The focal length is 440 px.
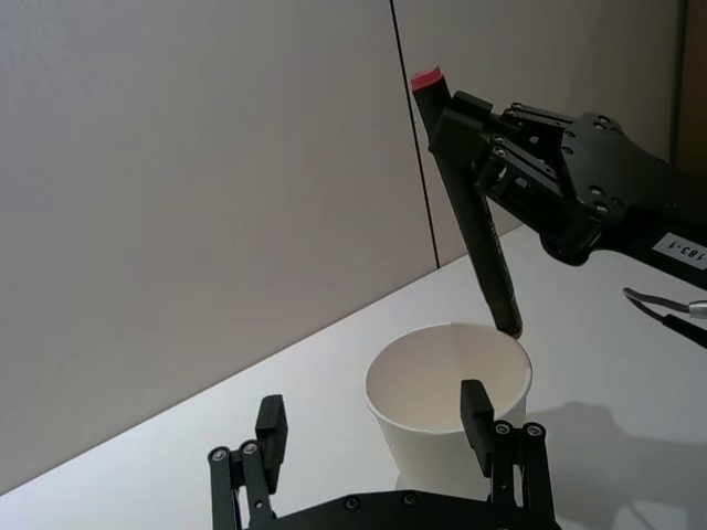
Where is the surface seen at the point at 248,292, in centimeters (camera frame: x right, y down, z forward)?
(-11.8, 3.6, 47.7)

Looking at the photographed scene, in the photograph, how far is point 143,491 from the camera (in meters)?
0.359

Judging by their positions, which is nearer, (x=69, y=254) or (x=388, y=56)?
(x=69, y=254)

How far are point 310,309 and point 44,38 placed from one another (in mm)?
353

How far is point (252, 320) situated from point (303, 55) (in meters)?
0.288

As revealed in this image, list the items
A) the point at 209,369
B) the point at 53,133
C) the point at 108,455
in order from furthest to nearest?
the point at 209,369, the point at 108,455, the point at 53,133

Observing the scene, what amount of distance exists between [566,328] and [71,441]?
1.624ft

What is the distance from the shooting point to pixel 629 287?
47.0cm

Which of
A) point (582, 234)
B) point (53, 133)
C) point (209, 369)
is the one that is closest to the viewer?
point (582, 234)

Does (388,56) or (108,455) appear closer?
(108,455)

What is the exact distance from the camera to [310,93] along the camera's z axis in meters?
0.459

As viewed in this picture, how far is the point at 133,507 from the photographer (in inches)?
13.67

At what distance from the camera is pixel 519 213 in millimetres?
175

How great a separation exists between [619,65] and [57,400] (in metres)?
0.870

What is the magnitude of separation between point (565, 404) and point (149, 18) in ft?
1.556

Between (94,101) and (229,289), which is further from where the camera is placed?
(229,289)

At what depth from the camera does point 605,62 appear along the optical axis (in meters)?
0.667

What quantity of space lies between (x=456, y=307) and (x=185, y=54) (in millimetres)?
382

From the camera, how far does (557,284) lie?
1.661 feet

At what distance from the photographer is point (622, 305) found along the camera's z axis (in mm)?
446

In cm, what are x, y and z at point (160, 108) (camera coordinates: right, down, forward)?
(-17.6, -13.6, 39.1)

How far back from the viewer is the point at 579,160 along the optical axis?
0.175 m

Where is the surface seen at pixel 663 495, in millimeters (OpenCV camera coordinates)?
(192, 147, 269)
